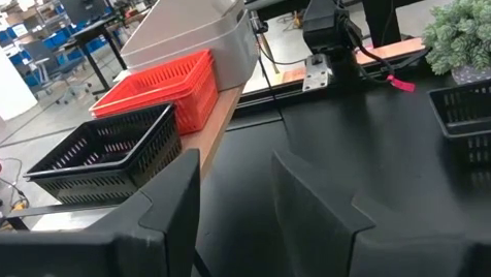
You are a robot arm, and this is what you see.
Along the direction of approach, how far does the black basket at (87, 153) lie ahead of the tips? Report lengths in cm. -> approx. 29.0 cm
remaining end effector advance to the red-orange basket at (172, 89)? Report lengths in cm. -> approx. 27.7 cm
Is the red-orange basket at (172, 89) left or right of the gripper, and by how much? Report lengths in cm. -> 5.0 cm left
